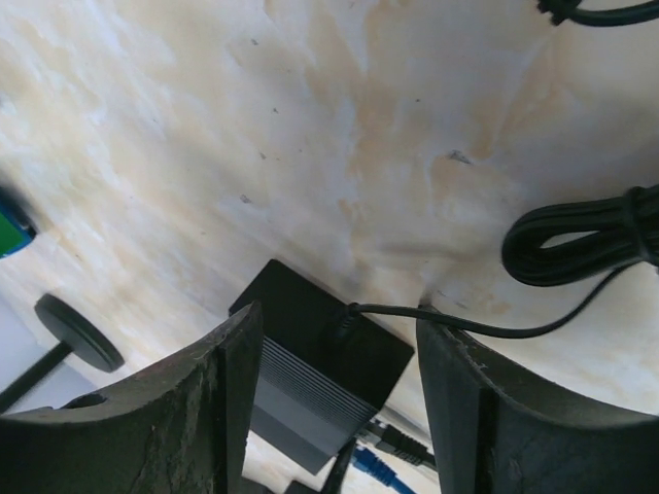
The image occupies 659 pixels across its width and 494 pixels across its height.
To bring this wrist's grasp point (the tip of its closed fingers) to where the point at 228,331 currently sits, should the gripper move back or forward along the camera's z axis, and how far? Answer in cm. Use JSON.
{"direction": "back", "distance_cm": 3.4}

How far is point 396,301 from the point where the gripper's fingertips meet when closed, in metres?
0.02

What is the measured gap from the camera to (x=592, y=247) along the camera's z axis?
89mm

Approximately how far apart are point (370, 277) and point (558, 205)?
0.230ft

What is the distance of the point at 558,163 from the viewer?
9.0cm

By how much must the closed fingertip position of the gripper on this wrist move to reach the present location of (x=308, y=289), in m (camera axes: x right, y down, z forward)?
(-0.011, -0.005, 0.020)

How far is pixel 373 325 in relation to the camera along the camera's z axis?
0.543 feet

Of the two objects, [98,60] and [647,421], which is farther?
[98,60]

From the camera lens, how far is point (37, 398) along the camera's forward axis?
0.82 metres

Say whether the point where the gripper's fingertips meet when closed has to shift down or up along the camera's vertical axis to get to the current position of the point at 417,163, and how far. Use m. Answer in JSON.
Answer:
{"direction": "up", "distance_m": 0.042}

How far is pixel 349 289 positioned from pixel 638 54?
0.11m

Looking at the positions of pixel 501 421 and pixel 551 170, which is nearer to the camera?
pixel 501 421

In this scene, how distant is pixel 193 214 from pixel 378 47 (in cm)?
12.0

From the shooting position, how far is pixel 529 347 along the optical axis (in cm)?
13.1

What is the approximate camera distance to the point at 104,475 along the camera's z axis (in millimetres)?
56

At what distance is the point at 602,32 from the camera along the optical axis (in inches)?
2.83

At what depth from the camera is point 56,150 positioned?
0.23 metres

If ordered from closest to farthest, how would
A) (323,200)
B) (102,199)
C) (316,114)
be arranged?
(316,114)
(323,200)
(102,199)

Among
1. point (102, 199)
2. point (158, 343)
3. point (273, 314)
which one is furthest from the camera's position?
point (158, 343)

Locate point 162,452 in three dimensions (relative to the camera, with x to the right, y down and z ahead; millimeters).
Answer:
(-25, 31, 68)

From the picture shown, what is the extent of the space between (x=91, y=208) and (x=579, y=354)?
0.24 metres

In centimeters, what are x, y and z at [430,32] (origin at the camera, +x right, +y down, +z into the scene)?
(2.0, -4.3, 8.8)

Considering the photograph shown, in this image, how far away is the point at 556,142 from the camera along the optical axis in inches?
3.46

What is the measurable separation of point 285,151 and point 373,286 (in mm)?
55

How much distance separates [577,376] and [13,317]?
2.715 feet

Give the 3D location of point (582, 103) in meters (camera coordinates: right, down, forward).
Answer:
(0.047, -0.027, 0.081)
